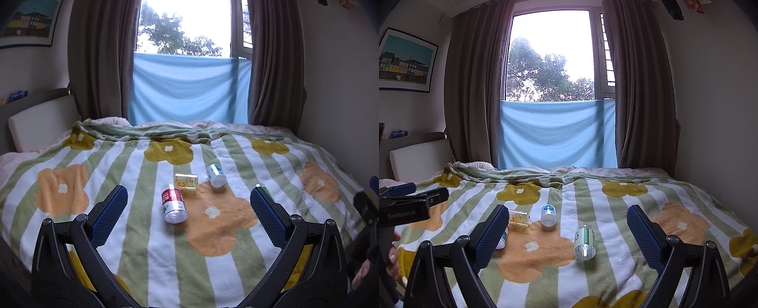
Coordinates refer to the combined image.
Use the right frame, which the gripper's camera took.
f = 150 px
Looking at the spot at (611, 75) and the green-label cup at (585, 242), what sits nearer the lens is the green-label cup at (585, 242).
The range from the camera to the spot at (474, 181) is 82.1cm.
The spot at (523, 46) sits 119.3cm from the camera.
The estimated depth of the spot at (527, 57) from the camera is 122.5cm.
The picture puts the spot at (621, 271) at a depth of 29.4cm.
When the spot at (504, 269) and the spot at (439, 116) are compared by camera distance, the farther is the spot at (439, 116).
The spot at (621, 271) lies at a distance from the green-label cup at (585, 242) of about 13.0cm.
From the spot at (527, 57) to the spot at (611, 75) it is 79.8cm.
